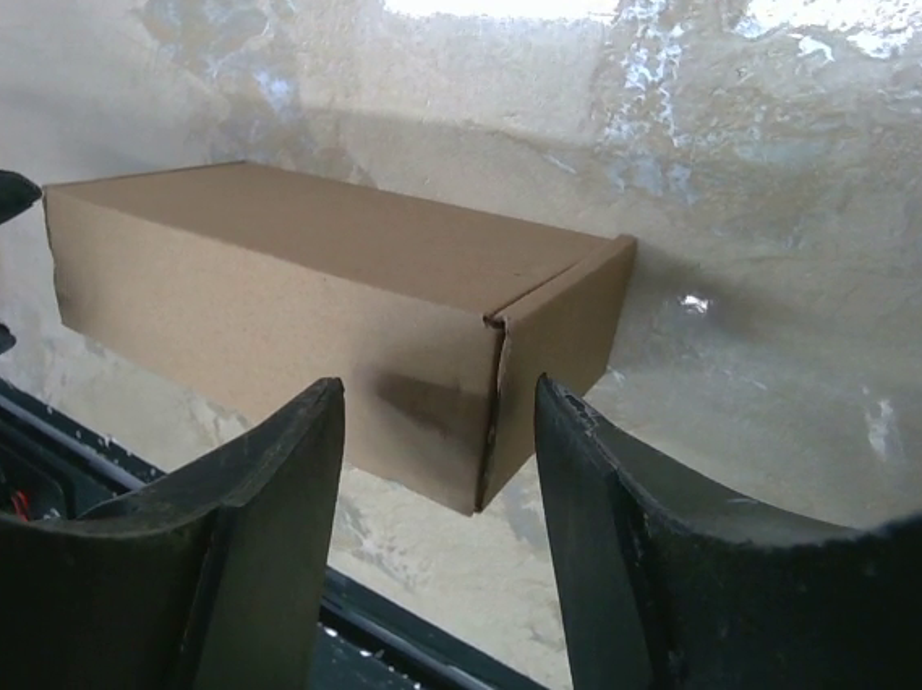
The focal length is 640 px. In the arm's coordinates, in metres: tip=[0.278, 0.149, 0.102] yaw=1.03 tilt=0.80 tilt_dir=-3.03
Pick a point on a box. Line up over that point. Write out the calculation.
Box: pixel (332, 302)
Spot straight below the gripper: (436, 387)
Offset right in the image: about -0.026 m
Offset up in the image: about 0.018 m
Image right, in the arm's axes = (cos(yaw), sin(yaw)) = (cos(1.03), sin(1.03)) = (0.515, 0.857)
Image up, in the arm's axes = (-sin(yaw), cos(yaw)) = (-0.857, 0.515)
Move = offset right * image right + offset up * image up = -0.026 * (0.515, 0.857) + 0.018 * (-0.857, 0.515) = (-0.029, -0.013) m
Target = tip + move = (0.278, 0.149) + (-0.029, -0.013) = (0.249, 0.136) m
Distance to move = sqrt((-0.029)^2 + (-0.013)^2) = 0.032 m
Already lined up (within 0.02 m)? 0.032 >= 0.02, so no
